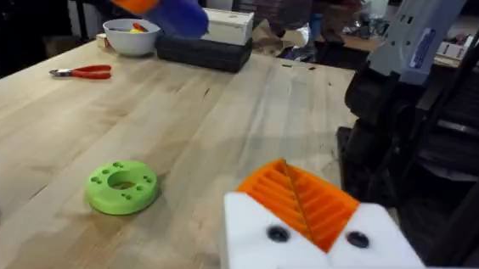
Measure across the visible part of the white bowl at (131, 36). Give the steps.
Actual size ≈ 12.8 cm
Edge pixels: (106, 37), (156, 37)
Size in pixels = 156 - 106 = 50 px
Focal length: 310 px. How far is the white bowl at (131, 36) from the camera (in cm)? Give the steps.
Depth = focal length * actual size / size in pixels = 310 * 12.8 / 50 = 79.4 cm
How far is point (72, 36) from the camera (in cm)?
241.0
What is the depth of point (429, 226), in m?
1.456
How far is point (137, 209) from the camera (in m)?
0.372
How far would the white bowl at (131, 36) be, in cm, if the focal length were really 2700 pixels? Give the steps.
Depth = focal length * actual size / size in pixels = 2700 * 12.8 / 50 = 691.2 cm
